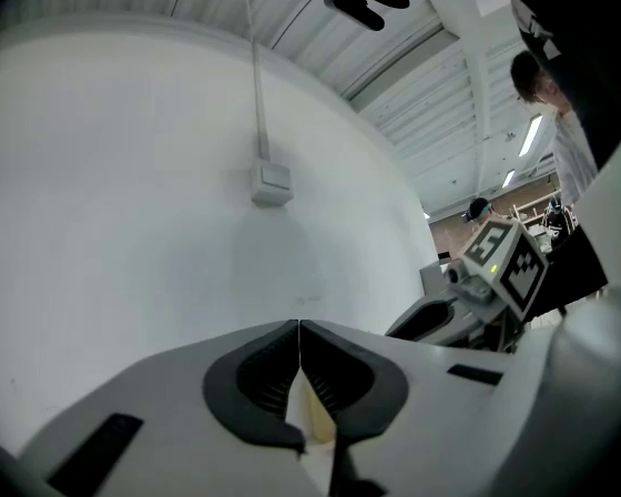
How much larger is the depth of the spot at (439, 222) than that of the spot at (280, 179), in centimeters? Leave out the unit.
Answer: 314.2
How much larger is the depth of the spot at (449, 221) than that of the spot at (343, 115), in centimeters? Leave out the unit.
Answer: 246.8
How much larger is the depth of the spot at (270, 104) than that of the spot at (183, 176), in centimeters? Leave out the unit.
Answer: 19.6
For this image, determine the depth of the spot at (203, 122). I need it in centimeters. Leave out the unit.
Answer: 26.5
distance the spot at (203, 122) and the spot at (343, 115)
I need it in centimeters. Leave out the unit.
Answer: 90.8
